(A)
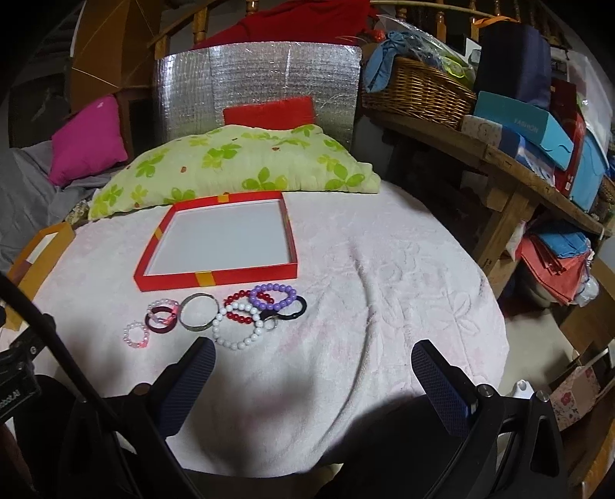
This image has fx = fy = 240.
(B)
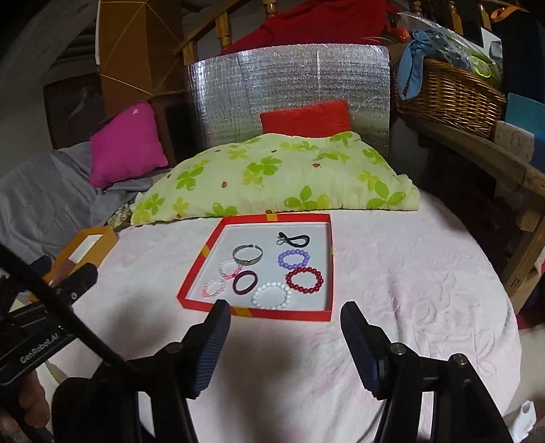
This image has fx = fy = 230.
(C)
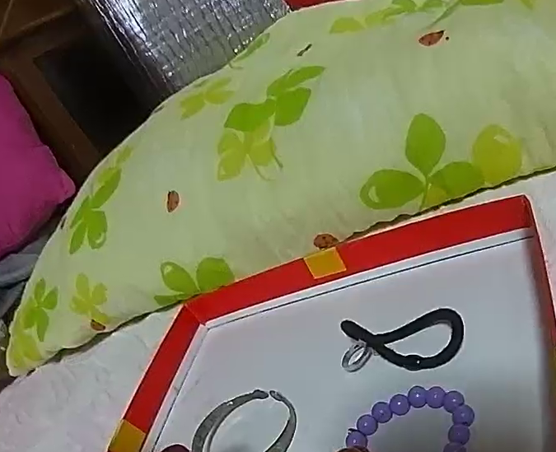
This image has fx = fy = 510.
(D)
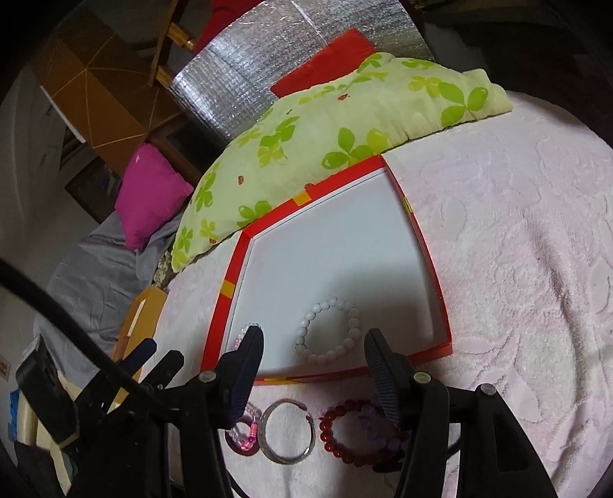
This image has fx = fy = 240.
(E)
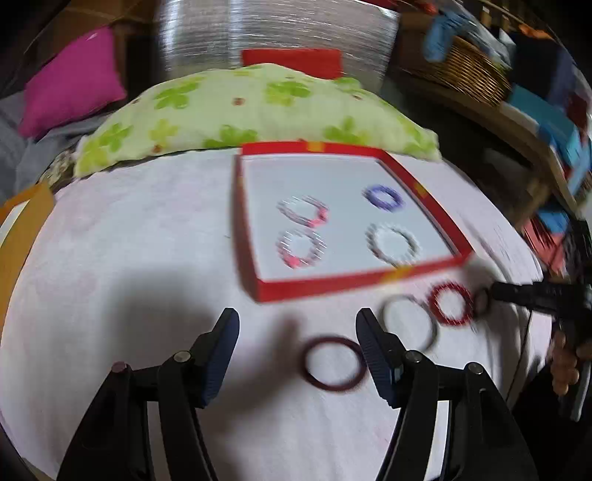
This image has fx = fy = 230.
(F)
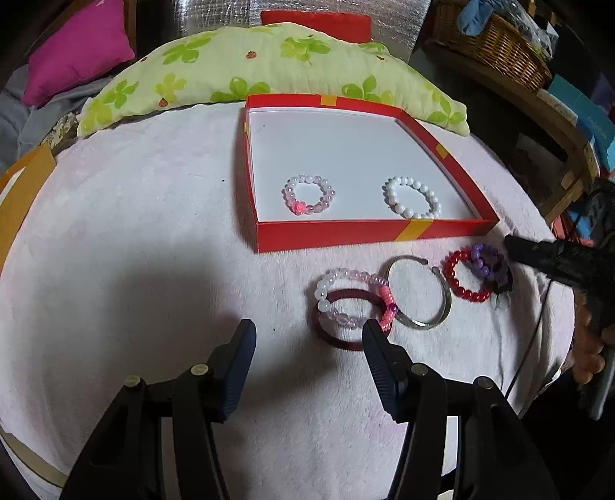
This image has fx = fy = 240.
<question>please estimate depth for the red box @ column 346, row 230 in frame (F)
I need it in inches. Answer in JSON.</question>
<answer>{"value_in": 6.6}</answer>
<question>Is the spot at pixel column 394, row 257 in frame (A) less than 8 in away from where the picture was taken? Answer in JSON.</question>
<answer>{"value": false}</answer>
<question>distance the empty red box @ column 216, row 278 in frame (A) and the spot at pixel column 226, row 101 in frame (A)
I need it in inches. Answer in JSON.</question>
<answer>{"value_in": 39.5}</answer>
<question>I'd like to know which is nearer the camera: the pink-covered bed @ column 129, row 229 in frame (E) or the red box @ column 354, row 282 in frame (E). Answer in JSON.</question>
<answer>{"value": "red box"}</answer>
